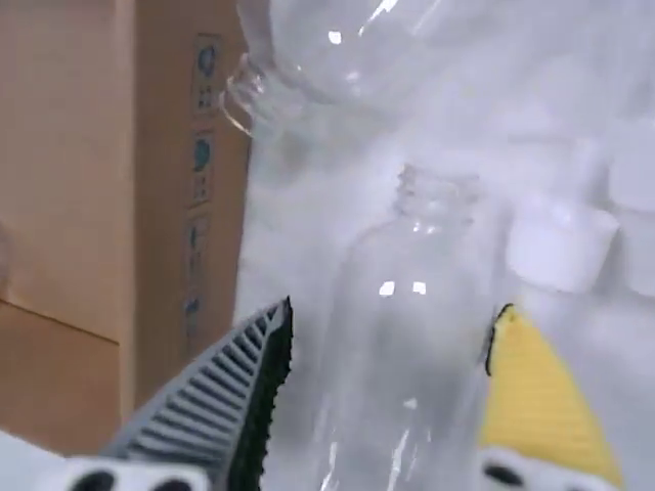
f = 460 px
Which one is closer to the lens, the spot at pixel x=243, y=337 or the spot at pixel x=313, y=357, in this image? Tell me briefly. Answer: It's the spot at pixel x=243, y=337.
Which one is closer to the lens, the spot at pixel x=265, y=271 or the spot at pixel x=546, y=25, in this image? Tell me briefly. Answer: It's the spot at pixel x=546, y=25.
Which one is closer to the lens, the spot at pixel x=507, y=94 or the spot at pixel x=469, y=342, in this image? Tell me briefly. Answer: It's the spot at pixel x=507, y=94.
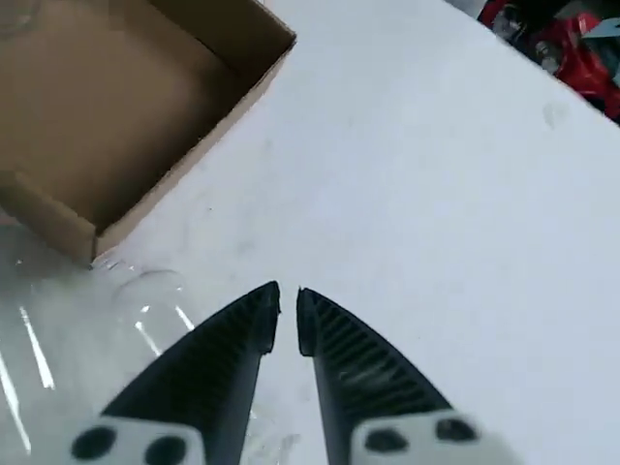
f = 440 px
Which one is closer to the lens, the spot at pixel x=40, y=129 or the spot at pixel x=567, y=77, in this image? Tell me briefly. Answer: It's the spot at pixel x=40, y=129.
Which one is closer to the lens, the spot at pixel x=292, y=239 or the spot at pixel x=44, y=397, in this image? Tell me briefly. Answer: It's the spot at pixel x=44, y=397.
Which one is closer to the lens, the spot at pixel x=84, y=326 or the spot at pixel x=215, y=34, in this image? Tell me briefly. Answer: It's the spot at pixel x=84, y=326.
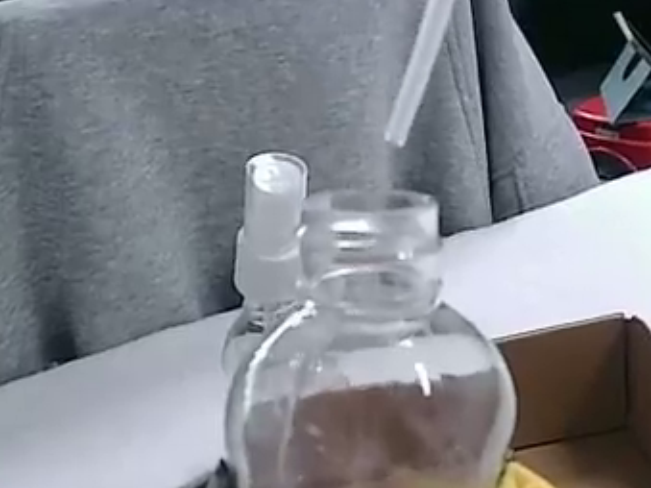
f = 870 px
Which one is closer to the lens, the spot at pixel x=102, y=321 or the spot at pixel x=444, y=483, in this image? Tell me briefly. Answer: It's the spot at pixel x=444, y=483.
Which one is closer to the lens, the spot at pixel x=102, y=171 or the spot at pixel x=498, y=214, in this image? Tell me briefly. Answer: It's the spot at pixel x=102, y=171.
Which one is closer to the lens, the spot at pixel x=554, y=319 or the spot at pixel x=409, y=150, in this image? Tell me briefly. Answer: It's the spot at pixel x=554, y=319.
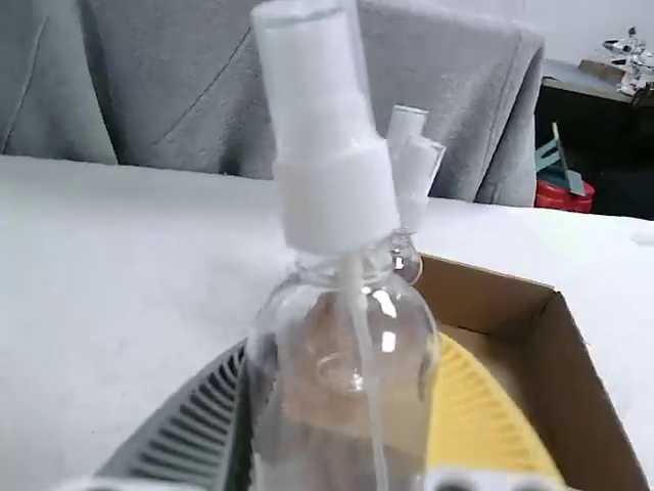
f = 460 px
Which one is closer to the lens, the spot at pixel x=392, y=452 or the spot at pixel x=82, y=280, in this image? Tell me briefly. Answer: It's the spot at pixel x=392, y=452.
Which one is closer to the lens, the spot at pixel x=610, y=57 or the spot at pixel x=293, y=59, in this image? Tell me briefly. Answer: It's the spot at pixel x=293, y=59.
